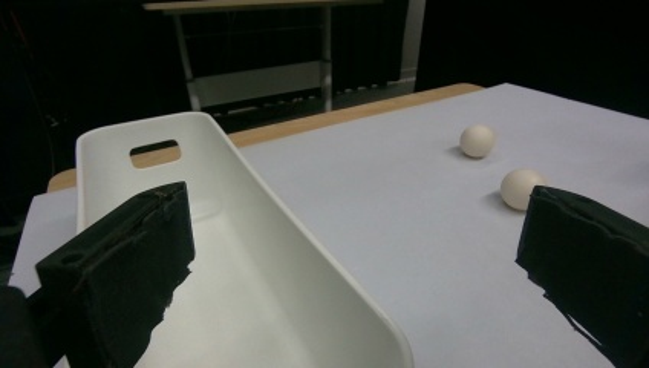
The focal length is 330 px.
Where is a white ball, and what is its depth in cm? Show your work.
Position in the image: (521, 180)
Opposite edges: (507, 202), (533, 170)
Span in the image = √((533 - 507)² + (202 - 170)²) = 41 px
Physical span ≈ 3.8 cm
Depth = focal length · physical span / span in the image = 330 · 3.8 / 41 = 30.6 cm
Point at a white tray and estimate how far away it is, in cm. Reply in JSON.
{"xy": [271, 308], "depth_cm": 22.9}
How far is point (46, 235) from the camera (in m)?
0.299
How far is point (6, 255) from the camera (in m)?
1.124
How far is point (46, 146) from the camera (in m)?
1.288
